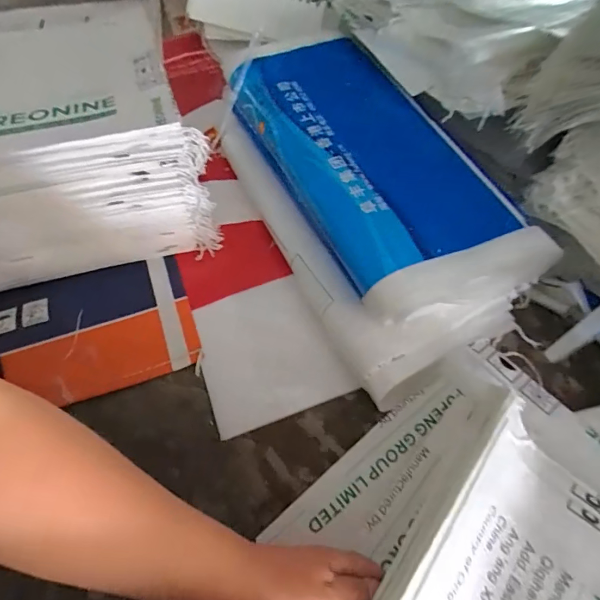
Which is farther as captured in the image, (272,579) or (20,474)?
(272,579)

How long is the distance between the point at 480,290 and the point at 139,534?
45.3cm

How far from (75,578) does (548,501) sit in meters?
0.47

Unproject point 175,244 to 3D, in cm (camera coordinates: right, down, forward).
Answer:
(-20.3, -9.1, 67.8)

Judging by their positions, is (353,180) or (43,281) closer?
(353,180)

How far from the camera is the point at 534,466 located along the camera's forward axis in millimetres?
479

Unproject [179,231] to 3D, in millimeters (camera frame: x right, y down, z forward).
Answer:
(-195, -110, 668)

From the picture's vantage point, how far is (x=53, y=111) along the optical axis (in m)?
0.85

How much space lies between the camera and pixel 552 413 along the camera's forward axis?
53.7 cm

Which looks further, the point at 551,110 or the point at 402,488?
the point at 551,110

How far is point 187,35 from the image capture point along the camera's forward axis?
1104 mm

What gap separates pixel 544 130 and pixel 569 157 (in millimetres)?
52

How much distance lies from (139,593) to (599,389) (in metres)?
0.59

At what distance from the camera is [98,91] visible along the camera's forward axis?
3.207 feet

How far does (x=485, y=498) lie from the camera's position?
17.12 inches

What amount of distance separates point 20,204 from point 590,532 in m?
0.83

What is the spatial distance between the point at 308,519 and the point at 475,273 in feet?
1.16

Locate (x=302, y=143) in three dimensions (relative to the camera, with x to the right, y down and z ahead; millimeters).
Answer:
(4, -230, 608)

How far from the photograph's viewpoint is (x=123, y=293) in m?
0.66

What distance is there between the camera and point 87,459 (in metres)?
0.29

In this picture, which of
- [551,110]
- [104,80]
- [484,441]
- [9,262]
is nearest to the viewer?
[484,441]

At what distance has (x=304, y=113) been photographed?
64.6cm

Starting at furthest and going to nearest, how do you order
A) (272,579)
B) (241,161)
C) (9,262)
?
(241,161) → (9,262) → (272,579)
